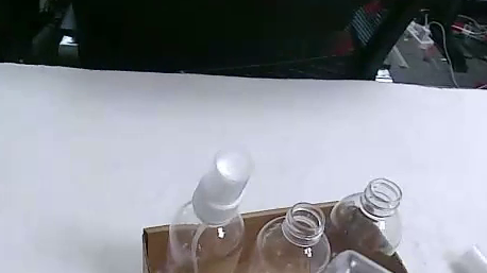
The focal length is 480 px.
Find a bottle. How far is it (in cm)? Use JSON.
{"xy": [206, 228], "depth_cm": 25.6}
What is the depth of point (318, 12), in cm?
64.5
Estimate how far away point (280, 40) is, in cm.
68.4
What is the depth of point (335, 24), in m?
0.67
